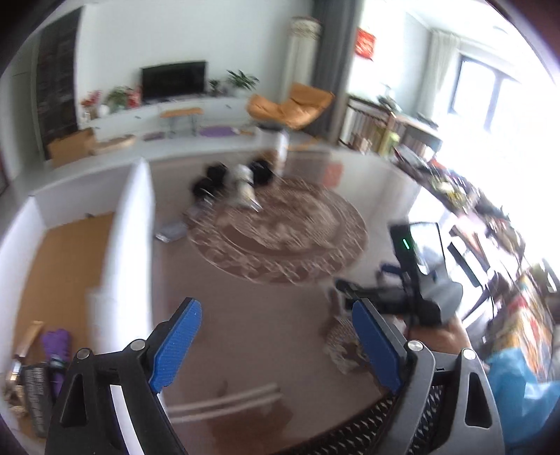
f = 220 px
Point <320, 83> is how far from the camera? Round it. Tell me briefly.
216 cm.
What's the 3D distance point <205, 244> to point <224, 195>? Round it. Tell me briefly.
About 15 cm.
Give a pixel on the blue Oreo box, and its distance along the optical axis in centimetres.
The camera can't see the blue Oreo box from here.
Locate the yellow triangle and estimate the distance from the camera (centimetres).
I don't see a yellow triangle.
